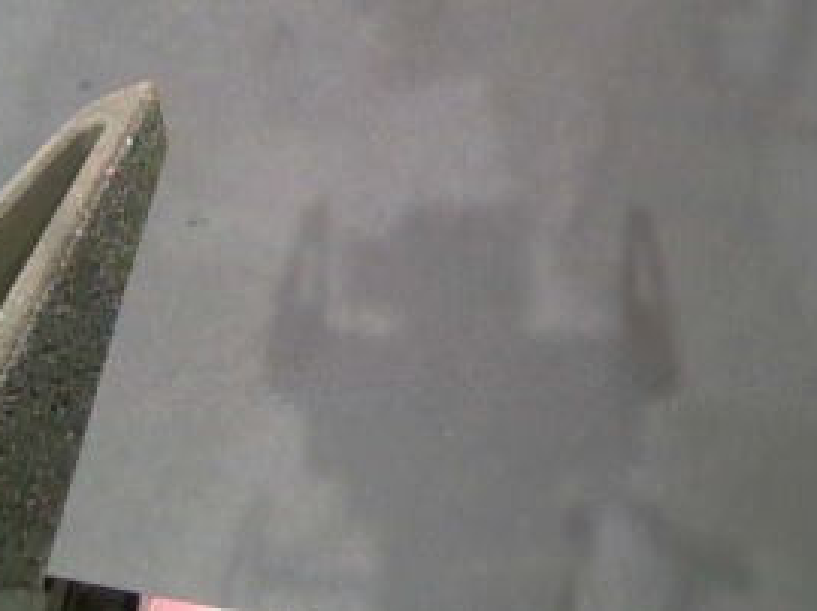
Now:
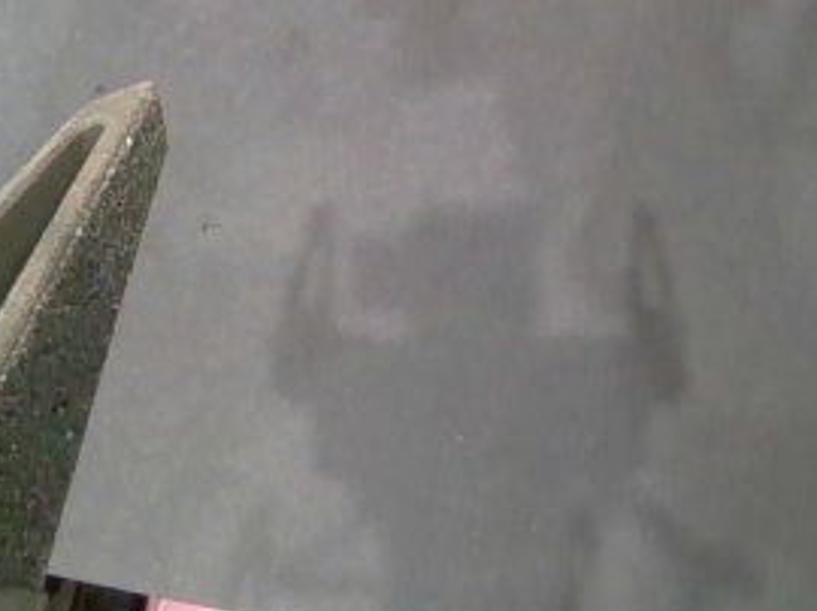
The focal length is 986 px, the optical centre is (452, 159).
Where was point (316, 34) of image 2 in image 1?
[302, 28]
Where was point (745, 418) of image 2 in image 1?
[736, 410]
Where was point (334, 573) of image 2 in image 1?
[325, 569]
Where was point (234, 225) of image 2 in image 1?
[221, 221]
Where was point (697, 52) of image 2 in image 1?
[685, 44]
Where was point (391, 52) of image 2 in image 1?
[379, 46]
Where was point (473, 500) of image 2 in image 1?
[464, 495]
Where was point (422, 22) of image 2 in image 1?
[409, 16]
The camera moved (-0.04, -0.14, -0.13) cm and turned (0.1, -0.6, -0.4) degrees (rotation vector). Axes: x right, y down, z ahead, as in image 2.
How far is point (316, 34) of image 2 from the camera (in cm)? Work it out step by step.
Same point in image 1: (302, 28)
Lens distortion: small
Corrected for the turn = (302, 28) rotated by (-0.1, 0.6, 0.4) degrees = (313, 29)
Disparity in y = 29 - 34 = -5 px, too small to triangulate
Depth: about 32.6 cm
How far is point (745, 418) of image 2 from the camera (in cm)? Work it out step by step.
Same point in image 1: (736, 410)
Lens distortion: small
Corrected for the turn = (736, 410) rotated by (-0.1, 0.6, 0.4) degrees = (746, 415)
Disparity in y = 415 - 418 = -3 px, too small to triangulate
Depth: about 32.5 cm
